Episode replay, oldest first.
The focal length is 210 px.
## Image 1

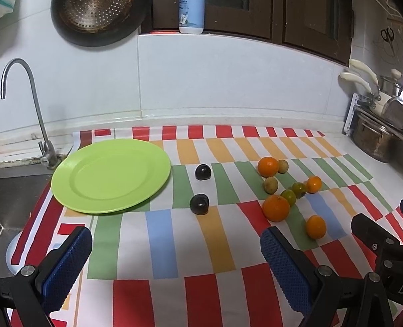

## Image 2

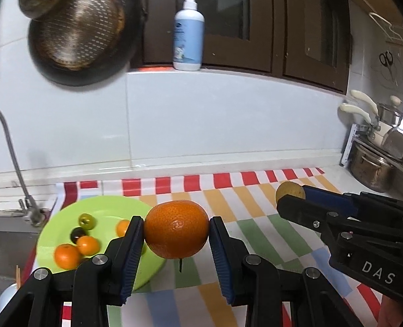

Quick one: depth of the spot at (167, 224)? I'd say 10.3 cm.
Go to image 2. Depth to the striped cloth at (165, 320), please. Roughly 19.1 cm from the viewpoint.
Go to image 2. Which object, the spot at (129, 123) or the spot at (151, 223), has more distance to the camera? The spot at (129, 123) is the more distant one.
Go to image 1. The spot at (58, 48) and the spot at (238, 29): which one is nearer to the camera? Looks like the spot at (58, 48).
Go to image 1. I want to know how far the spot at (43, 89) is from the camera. It's 36.8 cm away.
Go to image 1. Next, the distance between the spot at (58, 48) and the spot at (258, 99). Straight line: 52.6 cm.
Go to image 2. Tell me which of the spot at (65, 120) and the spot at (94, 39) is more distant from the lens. The spot at (65, 120) is more distant.
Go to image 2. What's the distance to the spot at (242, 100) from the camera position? Its depth is about 44.2 cm.
